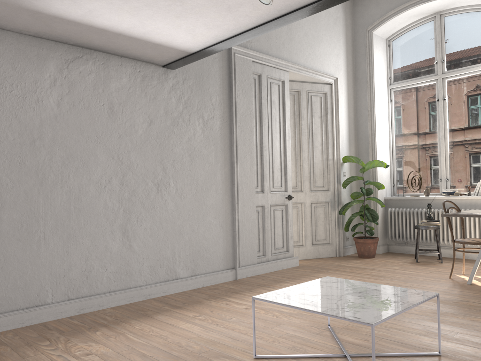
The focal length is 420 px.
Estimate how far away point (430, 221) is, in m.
6.159
